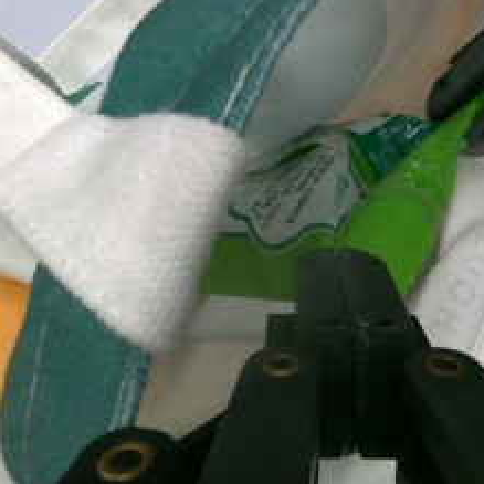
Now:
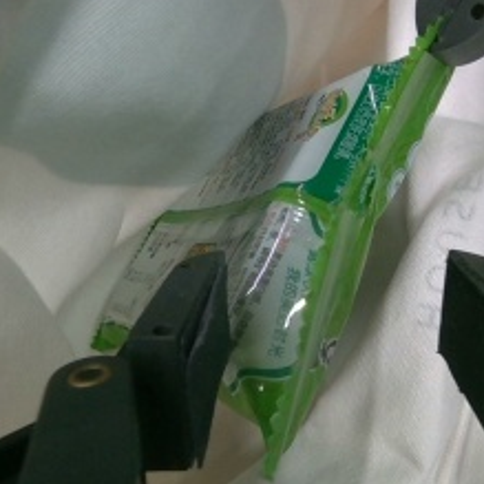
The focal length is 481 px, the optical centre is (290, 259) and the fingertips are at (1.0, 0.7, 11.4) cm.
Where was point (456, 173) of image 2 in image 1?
out of view
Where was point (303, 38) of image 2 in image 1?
[377, 78]
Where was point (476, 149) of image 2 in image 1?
out of view
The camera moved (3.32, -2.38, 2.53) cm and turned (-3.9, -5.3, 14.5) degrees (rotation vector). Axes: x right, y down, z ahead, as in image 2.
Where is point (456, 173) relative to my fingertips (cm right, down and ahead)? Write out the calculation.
Same point in image 1: out of view, so can't triangulate
Depth by eye ≈ 15.8 cm
Right of the camera = (x − centre x) × depth ÷ focal length = (456 − 290) × 15.8 ÷ 481 = 5.5 cm
Down from the camera = (y − centre y) × depth ÷ focal length = (173 − 259) × 15.8 ÷ 481 = -2.8 cm
Offset = (right, down, depth) − fingertips = (5.5, -2.8, 15.8) − (1.0, 0.7, 11.4) = (4.5, -3.5, 4.4) cm
Between the fingers? no
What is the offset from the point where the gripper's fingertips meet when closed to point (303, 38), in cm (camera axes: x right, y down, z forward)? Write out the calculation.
Same point in image 1: (377, 78)
Lens distortion: small
With the camera's turn undone = (377, 78) rotated by (3.9, 5.3, -14.5) degrees = (372, 14)
Disparity in x = 372 − 303 = 69 px
Pixels from centre = 372 − 290 = 82 px
Depth = (focal length × move right − pixels from centre × move ahead) ÷ disparity = (481 × 3.32 − 82 × 2.53) ÷ 69 = (1596.92 − 207.46) ÷ 69 = 1389.46 ÷ 69 = 20.1 cm
Right of the camera = (x − centre x) × depth ÷ focal length = (303 − 290) × 20.1 ÷ 481 = 0.5 cm
Down from the camera = (y − centre y) × depth ÷ focal length = (38 − 259) × 20.1 ÷ 481 = -9.2 cm
Offset = (right, down, depth) − fingertips = (0.5, -9.2, 20.1) − (1.0, 0.7, 11.4) = (-0.5, -9.9, 8.7) cm
Between the fingers? no
